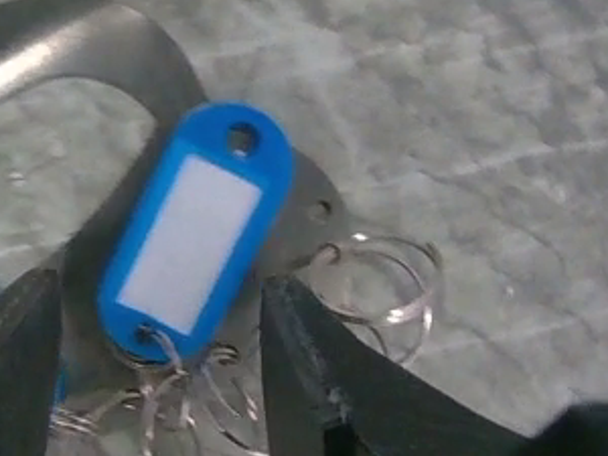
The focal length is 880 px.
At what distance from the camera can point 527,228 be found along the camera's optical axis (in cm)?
16.9

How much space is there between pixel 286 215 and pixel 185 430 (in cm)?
4.7

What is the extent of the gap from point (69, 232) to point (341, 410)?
0.085 metres

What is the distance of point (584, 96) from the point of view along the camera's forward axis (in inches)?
6.45

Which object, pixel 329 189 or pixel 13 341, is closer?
pixel 13 341

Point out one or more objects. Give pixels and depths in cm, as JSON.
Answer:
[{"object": "blue tag", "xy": [193, 232], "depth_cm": 15.3}]

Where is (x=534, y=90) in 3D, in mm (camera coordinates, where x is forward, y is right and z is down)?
(162, 40, -25)

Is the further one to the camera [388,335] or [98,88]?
[388,335]

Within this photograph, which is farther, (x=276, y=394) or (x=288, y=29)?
(x=288, y=29)

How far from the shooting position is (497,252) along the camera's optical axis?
0.170 metres

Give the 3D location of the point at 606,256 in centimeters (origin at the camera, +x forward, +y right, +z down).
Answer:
(17.3, 5.6, 0.5)

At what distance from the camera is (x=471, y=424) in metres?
0.084

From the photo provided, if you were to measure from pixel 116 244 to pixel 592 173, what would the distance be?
88 millimetres

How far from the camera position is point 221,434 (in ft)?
0.563

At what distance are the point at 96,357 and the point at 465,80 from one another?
0.084 m

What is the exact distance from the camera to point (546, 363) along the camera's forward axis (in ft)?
0.584

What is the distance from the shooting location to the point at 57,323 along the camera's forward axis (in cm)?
14.4

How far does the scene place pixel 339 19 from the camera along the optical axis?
15.3 cm
